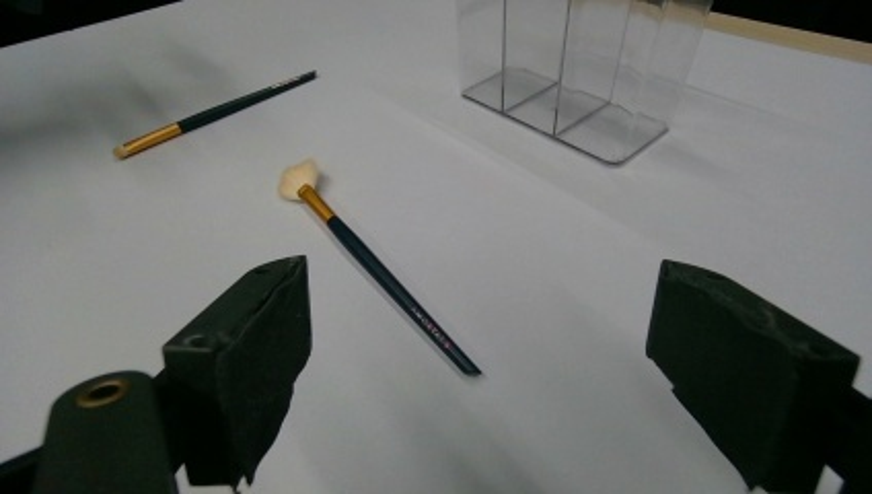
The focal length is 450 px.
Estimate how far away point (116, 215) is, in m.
0.257
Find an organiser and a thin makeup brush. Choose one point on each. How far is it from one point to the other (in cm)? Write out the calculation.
Organiser: at (576, 64), depth: about 22.6 cm
Thin makeup brush: at (299, 184), depth: about 24.5 cm
Difference across the image: about 15.7 cm
Depth difference = 24.5 - 22.6 = 1.9 cm
Distance = sqrt(difference across the image^2 + depth difference^2) = sqrt(15.7^2 + 1.9^2) = 15.8 cm
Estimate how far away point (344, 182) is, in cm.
25.6
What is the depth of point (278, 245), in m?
0.224
